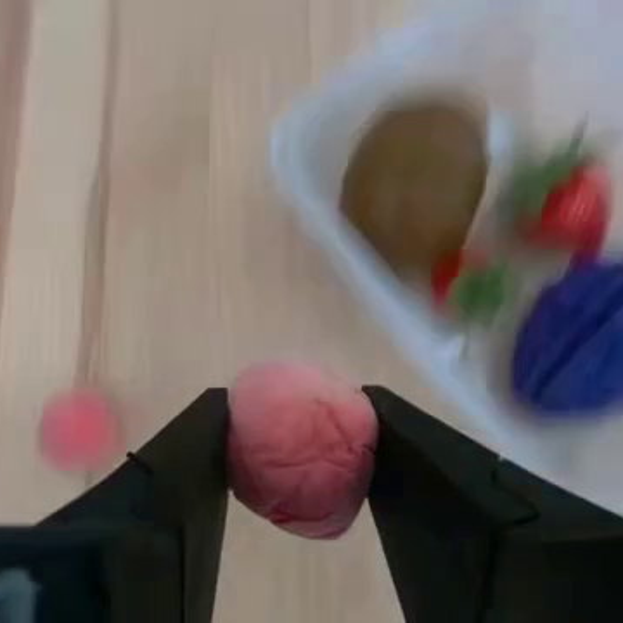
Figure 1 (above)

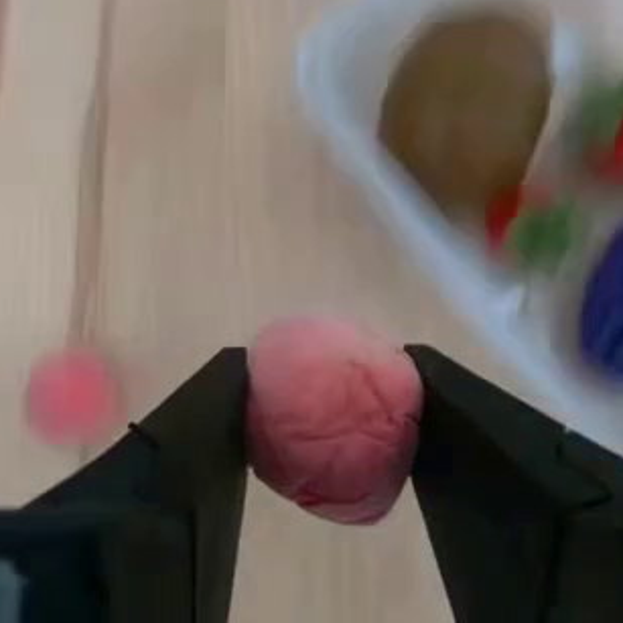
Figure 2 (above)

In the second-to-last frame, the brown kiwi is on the right.
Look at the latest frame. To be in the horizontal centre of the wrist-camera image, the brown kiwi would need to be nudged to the left.
